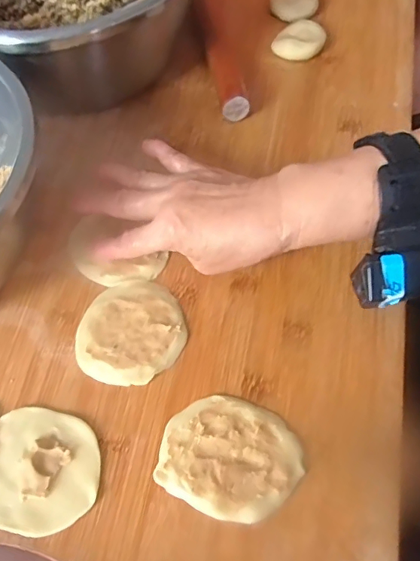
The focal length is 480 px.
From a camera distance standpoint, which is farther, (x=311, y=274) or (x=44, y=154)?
(x=44, y=154)

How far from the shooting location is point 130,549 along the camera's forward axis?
0.27 m

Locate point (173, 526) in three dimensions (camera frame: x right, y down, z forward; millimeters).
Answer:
(-22, 151, 275)

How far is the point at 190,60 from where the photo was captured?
19.27 inches

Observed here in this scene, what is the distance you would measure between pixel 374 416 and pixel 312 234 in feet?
0.41

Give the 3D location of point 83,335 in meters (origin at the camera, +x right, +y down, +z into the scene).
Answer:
(-0.093, 0.041, 0.339)

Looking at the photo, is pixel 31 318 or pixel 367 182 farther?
pixel 31 318

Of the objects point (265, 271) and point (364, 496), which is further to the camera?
point (265, 271)

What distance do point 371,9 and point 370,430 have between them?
1.393 feet

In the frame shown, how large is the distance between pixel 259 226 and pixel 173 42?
0.26 m

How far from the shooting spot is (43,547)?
0.874 feet

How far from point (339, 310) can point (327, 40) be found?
289 mm

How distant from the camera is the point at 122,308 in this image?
350 mm

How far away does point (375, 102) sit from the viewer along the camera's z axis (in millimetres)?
464

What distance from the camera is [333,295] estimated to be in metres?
0.36

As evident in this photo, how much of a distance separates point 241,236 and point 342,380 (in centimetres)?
11.9

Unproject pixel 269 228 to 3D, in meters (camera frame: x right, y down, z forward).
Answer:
(0.037, -0.031, 0.319)

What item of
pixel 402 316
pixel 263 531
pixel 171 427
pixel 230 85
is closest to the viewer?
pixel 263 531

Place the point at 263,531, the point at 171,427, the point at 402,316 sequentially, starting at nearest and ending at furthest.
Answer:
the point at 263,531 → the point at 171,427 → the point at 402,316

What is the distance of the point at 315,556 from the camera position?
0.27 metres

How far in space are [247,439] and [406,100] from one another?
0.34m

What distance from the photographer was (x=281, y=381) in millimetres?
326

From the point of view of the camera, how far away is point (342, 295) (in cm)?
35.9
